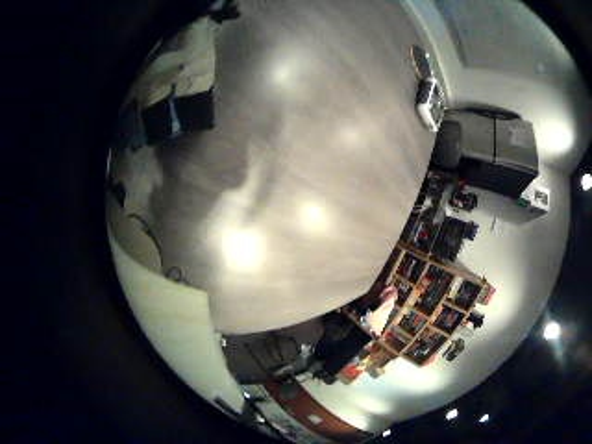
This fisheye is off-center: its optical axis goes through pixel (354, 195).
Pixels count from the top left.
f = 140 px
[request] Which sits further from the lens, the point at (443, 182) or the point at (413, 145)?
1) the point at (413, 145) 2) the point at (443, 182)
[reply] 2)
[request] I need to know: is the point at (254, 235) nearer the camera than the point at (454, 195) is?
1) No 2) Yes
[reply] 2)
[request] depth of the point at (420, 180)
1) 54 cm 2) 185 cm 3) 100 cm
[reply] 1)
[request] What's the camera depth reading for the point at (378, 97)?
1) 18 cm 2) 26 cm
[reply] 2)
